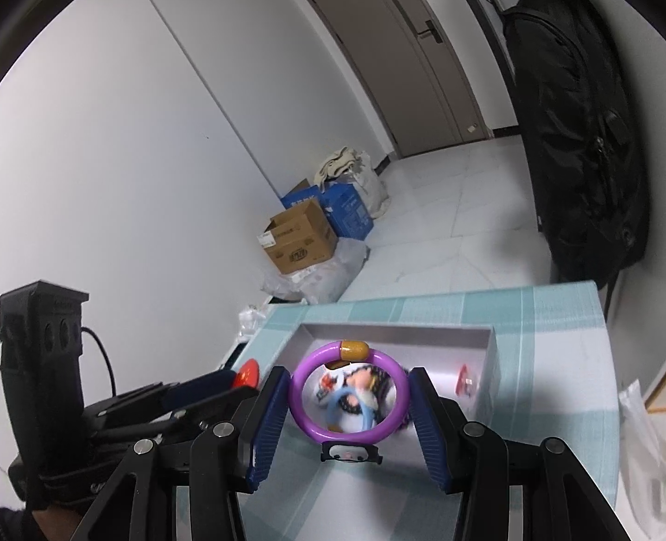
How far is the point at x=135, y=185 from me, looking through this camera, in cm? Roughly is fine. About 85 centimetres.
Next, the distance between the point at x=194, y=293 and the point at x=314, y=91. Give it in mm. roughly 1564 millimetres
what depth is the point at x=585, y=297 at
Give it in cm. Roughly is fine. Depth: 19 centimetres.
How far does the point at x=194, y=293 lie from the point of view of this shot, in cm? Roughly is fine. I'd say 103 centimetres.
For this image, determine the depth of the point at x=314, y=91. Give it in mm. Depth: 1727 millimetres.
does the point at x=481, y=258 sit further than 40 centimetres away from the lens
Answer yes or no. Yes.
